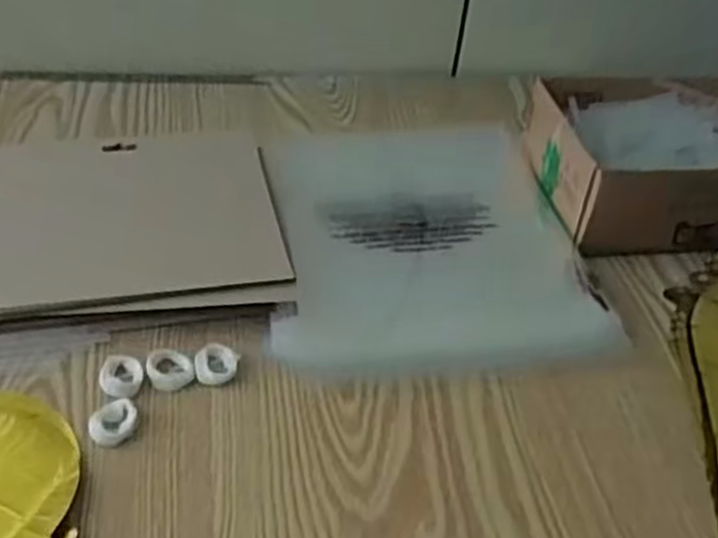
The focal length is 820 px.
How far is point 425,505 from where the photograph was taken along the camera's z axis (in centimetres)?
41.4

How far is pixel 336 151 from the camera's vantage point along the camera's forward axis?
61.0 centimetres

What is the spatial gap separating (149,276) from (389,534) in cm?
22.7

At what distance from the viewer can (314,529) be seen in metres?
0.40

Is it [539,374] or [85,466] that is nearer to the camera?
[85,466]

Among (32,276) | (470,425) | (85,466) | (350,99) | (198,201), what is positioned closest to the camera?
(85,466)

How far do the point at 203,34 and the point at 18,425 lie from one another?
1.605ft

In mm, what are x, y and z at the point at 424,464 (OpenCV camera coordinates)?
(35, 103, 433)

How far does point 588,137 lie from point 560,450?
0.28 metres

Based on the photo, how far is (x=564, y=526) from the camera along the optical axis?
1.357 feet

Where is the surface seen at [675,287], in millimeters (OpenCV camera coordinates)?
(212, 13, 559)

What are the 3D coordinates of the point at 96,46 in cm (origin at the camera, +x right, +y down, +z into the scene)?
(-24.8, -21.1, 76.0)

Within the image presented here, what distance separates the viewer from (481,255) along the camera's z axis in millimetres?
554

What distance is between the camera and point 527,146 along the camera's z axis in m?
0.63

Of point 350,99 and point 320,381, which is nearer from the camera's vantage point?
point 320,381

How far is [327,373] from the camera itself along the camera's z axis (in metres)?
0.47

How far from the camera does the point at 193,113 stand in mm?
675

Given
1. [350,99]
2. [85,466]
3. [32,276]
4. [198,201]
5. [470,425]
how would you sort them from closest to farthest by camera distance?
[85,466], [470,425], [32,276], [198,201], [350,99]

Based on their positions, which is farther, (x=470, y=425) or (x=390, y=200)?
(x=390, y=200)

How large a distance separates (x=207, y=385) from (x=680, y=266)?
1.103ft

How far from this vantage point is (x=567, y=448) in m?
0.45

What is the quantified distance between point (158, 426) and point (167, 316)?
84 mm

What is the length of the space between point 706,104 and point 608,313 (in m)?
0.22
